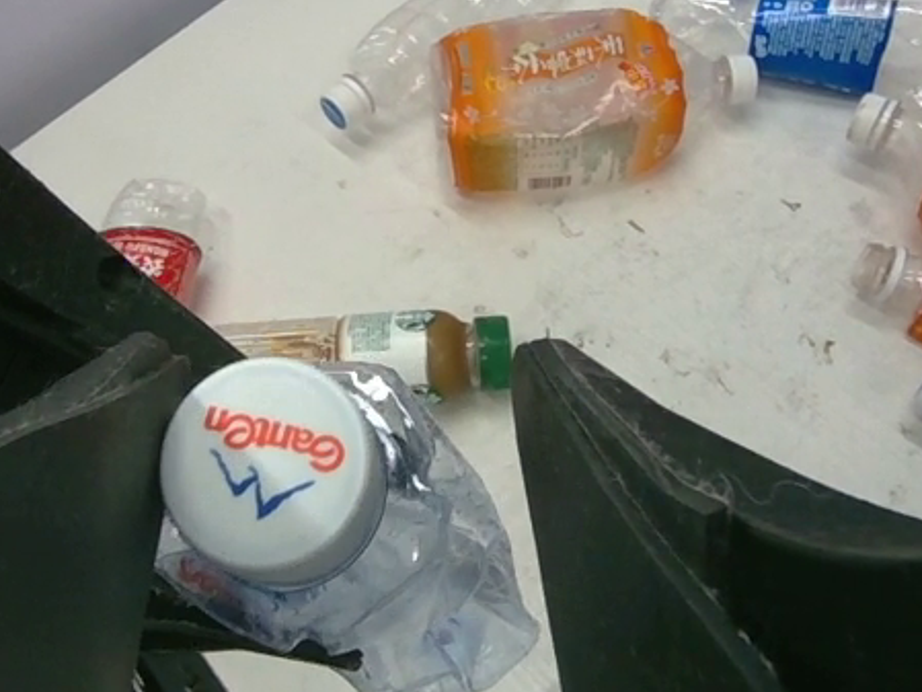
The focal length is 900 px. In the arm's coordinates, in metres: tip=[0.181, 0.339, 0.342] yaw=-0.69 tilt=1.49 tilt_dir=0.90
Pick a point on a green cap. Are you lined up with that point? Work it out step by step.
Green cap: pixel (487, 325)
Going straight down, the gripper lands at: (500, 681)
Error right in the picture ≈ 0.011 m
Error up in the picture ≈ 0.167 m
Picture right, in the arm's axes = (cos(yaw), sin(yaw)) = (cos(-0.69), sin(-0.69)) = (0.771, -0.637)
Picture up, in the arm's axes = (-sin(yaw), cos(yaw)) = (0.637, 0.771)
Move = error right × picture right + error up × picture up = 0.011 × (0.771, -0.637) + 0.167 × (0.637, 0.771) = (0.115, 0.122) m
Target = tip + move = (0.181, 0.339) + (0.115, 0.122) = (0.296, 0.461) m
Distance to move = √(0.115² + 0.122²) = 0.168 m
Lined up (within 0.02 m)? 0.168 ≥ 0.02, so no
